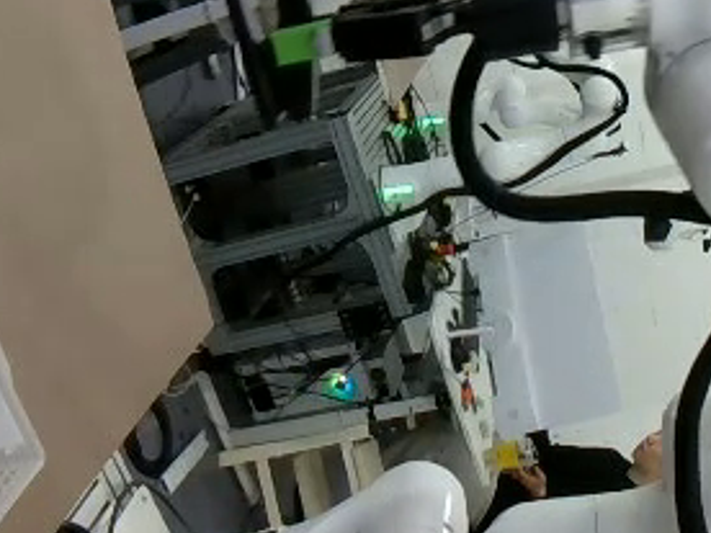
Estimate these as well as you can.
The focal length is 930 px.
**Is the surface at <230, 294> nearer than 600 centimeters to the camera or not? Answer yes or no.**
yes

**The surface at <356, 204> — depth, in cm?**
about 257.4 centimeters

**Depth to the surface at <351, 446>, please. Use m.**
about 3.027 meters

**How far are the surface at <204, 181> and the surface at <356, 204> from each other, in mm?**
about 615 millimeters

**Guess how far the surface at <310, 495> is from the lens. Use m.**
about 3.283 meters

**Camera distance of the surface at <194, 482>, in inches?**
about 109.0 inches

